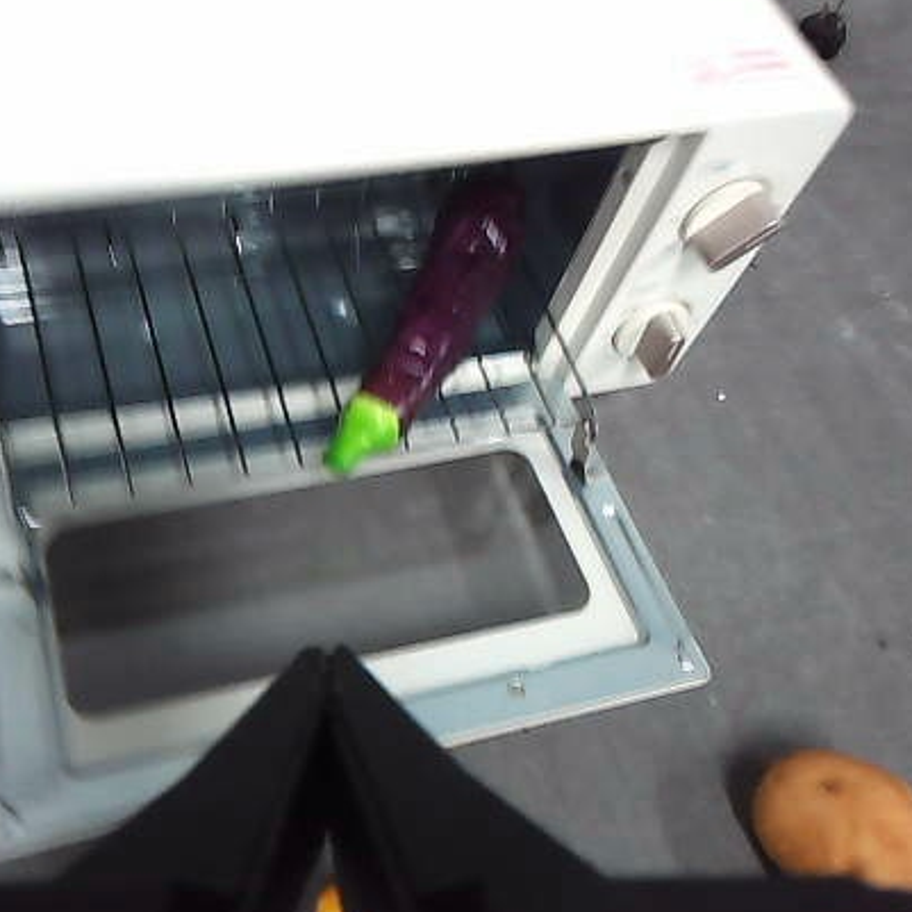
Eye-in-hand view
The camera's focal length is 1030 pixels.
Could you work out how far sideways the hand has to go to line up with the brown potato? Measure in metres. right 0.20 m
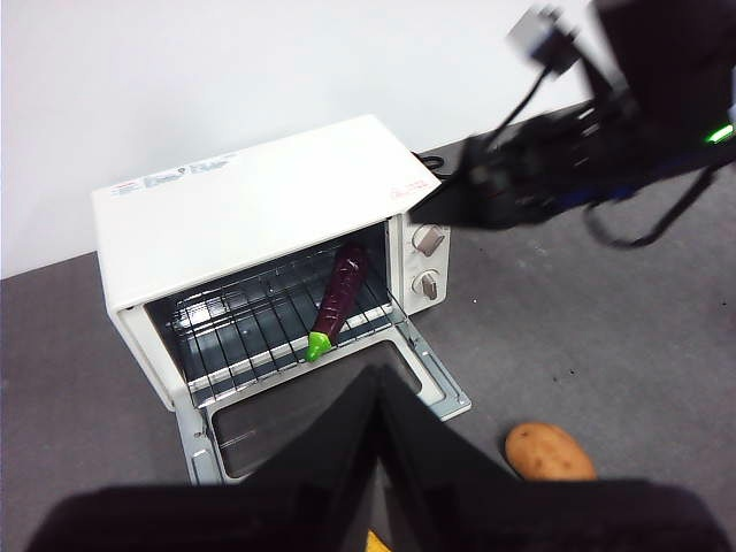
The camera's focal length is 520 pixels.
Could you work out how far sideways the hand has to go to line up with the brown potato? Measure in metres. right 0.16 m
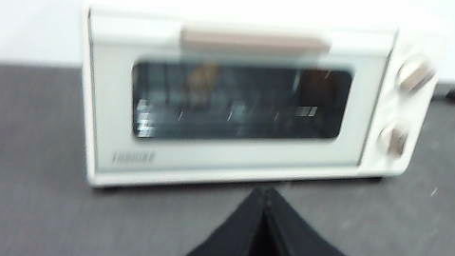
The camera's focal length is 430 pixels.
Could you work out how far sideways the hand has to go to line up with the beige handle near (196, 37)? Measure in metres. left 0.06 m
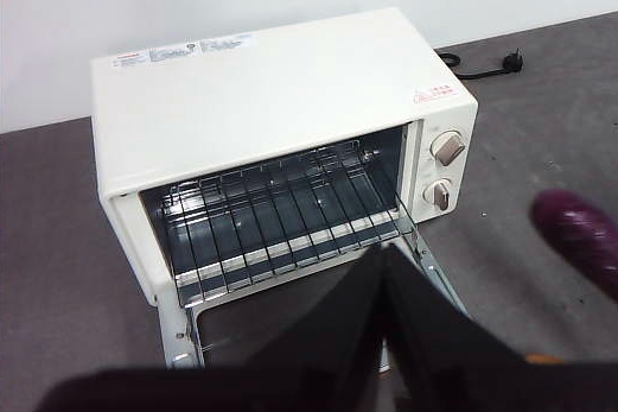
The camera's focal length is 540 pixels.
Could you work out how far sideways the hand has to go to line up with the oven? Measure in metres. left 0.11 m
